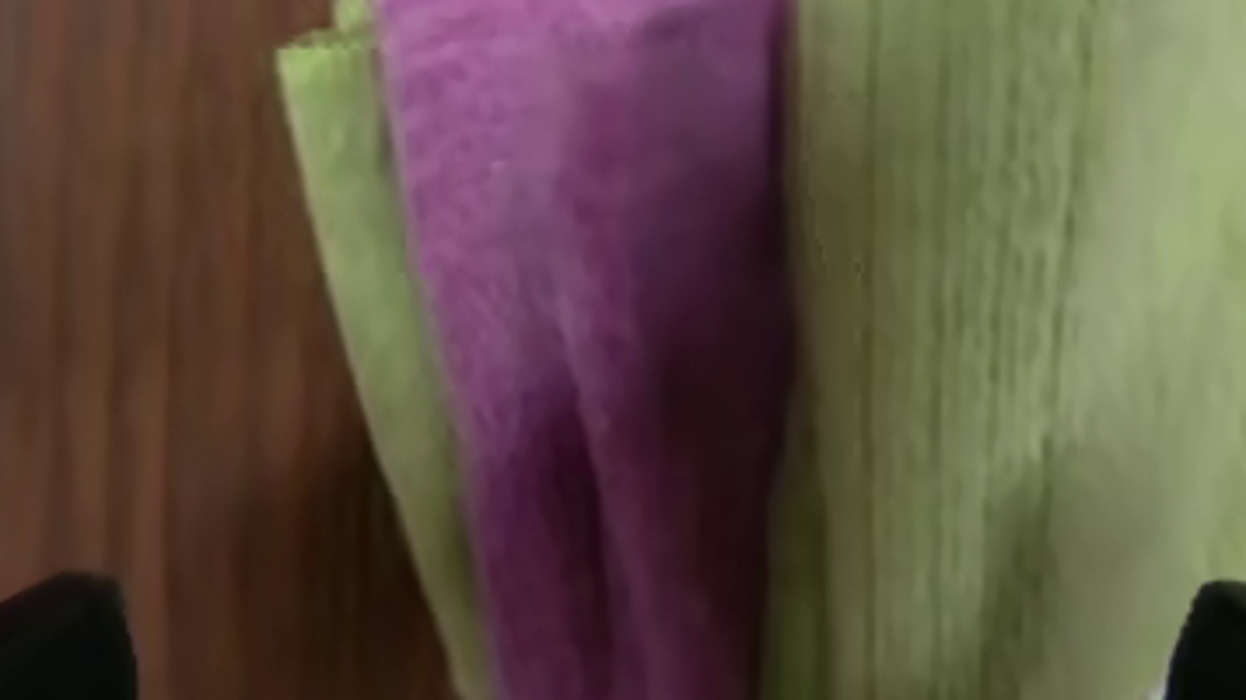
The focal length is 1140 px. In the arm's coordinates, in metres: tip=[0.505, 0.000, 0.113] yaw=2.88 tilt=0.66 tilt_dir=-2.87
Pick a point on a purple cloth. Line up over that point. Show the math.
Purple cloth: pixel (600, 302)
Going straight down, the gripper lands at: (246, 344)
Gap right in the image ≈ 0.033 m
Gap up in the image ≈ 0.014 m
Image right, in the arm's axes = (cos(yaw), sin(yaw)) = (cos(2.88), sin(2.88)) = (-0.966, 0.259)
Image up, in the arm's axes = (-sin(yaw), cos(yaw)) = (-0.259, -0.966)
Move = gap right · image right + gap up · image up = 0.033 · (-0.966, 0.259) + 0.014 · (-0.259, -0.966) = (-0.036, -0.005) m
New position = tip + move = (0.505, 0.000) + (-0.036, -0.005) = (0.469, -0.005) m
Distance to move = √((-0.036)² + (-0.005)²) = 0.036 m
Already lined up (within 0.02 m)? 0.036 ≥ 0.02, so no
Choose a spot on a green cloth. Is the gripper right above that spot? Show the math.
Green cloth: pixel (1048, 302)
Going straight down, the gripper lands at: (246, 344)
Gap right in the image ≈ 0.080 m
Gap up in the image ≈ 0.016 m
Image right, in the arm's axes = (cos(yaw), sin(yaw)) = (cos(2.88), sin(2.88)) = (-0.966, 0.259)
Image up, in the arm's axes = (-sin(yaw), cos(yaw)) = (-0.259, -0.966)
Move = gap right · image right + gap up · image up = 0.080 · (-0.966, 0.259) + 0.016 · (-0.259, -0.966) = (-0.081, 0.005) m
New position = tip + move = (0.505, 0.000) + (-0.081, 0.005) = (0.424, 0.005) m
Distance to move = √((-0.081)² + 0.005²) = 0.081 m
Lined up (within 0.02 m)? 0.081 ≥ 0.02, so no
